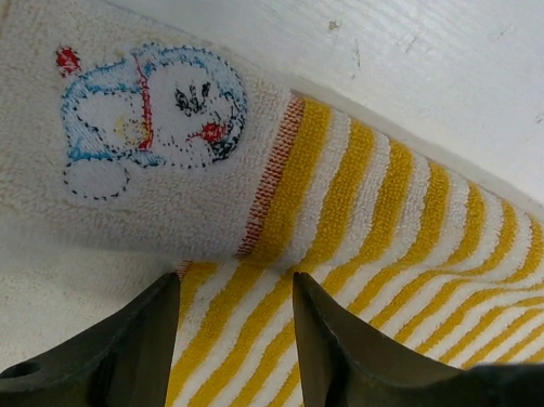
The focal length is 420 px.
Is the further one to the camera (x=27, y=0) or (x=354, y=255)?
(x=354, y=255)

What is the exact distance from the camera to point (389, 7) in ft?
0.400

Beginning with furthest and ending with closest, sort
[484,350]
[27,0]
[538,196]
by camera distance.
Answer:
1. [484,350]
2. [538,196]
3. [27,0]

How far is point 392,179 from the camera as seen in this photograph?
0.145 metres

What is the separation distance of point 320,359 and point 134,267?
78mm

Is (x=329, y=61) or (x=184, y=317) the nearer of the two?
(x=329, y=61)

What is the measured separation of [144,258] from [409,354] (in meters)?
0.096

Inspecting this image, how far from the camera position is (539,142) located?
0.155 m

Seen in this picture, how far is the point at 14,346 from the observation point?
15.7 cm

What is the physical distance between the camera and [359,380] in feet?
0.209

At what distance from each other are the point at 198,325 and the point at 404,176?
9.6 cm

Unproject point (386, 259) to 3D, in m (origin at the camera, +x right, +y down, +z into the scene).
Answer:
(0.043, 0.021, 0.159)

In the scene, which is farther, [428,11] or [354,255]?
[354,255]

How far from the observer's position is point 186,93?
0.390 feet

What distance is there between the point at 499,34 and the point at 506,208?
0.065 metres

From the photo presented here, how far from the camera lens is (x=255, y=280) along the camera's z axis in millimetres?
158

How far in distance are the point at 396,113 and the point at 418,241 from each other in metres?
0.049

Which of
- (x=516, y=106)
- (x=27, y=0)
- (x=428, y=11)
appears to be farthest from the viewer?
(x=516, y=106)

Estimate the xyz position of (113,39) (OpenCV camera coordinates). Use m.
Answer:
(-0.042, -0.044, 0.111)

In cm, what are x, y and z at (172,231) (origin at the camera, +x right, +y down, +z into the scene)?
(-3.3, 0.9, 14.0)

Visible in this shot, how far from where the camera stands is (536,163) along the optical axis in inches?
6.30

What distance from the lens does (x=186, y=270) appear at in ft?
0.492

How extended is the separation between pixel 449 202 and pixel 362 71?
0.191ft
